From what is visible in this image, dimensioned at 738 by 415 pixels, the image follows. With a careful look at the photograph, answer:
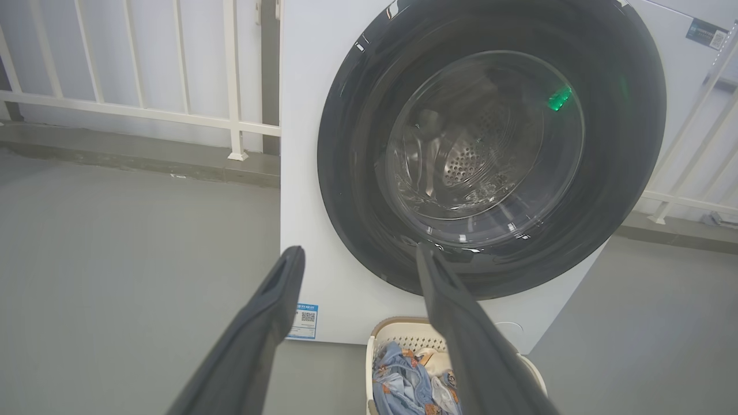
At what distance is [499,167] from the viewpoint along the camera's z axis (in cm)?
47.8

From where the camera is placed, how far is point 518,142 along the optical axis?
0.452 m

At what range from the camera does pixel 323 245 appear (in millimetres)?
486

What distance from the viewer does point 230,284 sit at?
0.739 metres

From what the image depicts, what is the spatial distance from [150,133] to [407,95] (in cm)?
125.7

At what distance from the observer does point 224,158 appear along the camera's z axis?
3.893 feet

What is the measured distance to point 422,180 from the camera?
483mm

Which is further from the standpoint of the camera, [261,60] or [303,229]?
[261,60]

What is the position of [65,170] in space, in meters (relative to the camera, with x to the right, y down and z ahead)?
(-1.170, -0.108, 1.060)

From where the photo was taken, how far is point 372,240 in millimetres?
453

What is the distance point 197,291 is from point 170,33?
87.8 centimetres

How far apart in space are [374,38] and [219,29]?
91.1 centimetres

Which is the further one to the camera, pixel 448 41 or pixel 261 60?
pixel 261 60

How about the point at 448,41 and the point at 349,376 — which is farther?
the point at 349,376

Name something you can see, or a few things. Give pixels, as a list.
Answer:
- dark label (706, 34)

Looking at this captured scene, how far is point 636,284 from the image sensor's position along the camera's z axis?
1013 mm

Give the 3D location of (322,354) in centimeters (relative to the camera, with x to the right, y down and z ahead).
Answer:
(-9.6, 33.1, 60.6)

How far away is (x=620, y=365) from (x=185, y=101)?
158.5 cm
